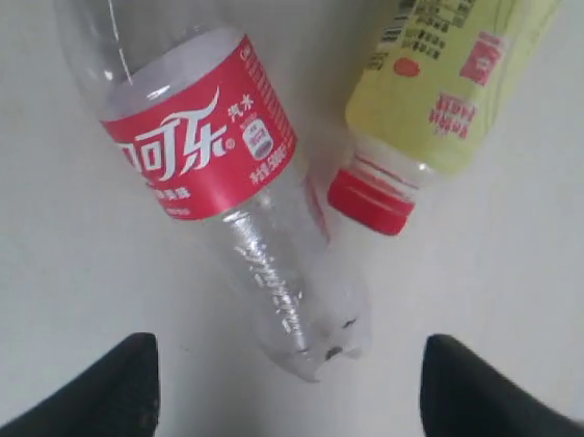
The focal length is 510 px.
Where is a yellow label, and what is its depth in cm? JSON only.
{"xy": [449, 61], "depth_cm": 21.0}
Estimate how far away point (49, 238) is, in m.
0.223
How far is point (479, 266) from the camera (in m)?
0.355
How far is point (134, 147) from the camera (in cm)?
17.3
